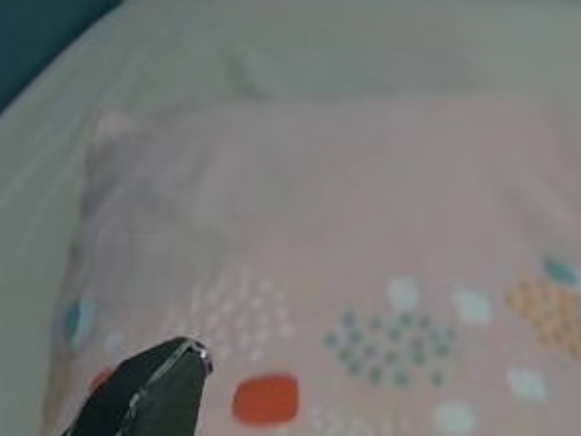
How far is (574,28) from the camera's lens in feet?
2.768

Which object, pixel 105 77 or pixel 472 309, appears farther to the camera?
pixel 105 77

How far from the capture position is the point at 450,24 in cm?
87.7

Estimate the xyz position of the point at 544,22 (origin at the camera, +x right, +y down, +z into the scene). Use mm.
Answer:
(279, -215, 859)

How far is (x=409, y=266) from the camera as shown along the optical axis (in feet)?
1.366

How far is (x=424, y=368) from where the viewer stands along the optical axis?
35.7cm

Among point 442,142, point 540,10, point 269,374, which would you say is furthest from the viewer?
point 540,10

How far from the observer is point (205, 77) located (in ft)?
2.837

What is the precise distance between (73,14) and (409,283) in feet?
2.321

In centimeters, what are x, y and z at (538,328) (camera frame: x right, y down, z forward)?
(12.3, 5.5, 38.7)

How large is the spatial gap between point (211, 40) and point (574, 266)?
585 millimetres

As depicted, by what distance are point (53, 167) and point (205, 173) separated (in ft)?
1.109

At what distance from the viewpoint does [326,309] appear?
39.4cm

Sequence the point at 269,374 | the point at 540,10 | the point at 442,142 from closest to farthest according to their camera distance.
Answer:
1. the point at 269,374
2. the point at 442,142
3. the point at 540,10

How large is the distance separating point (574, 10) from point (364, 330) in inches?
24.87

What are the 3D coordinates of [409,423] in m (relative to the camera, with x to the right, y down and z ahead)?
(0.050, 0.087, 0.335)

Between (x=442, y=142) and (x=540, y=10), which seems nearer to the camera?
(x=442, y=142)

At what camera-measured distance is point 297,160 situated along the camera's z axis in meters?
0.508

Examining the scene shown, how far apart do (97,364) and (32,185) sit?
42.0cm

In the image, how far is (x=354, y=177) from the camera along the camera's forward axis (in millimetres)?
488

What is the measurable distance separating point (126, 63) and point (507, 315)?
2.078 feet

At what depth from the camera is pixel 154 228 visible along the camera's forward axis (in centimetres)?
48.1
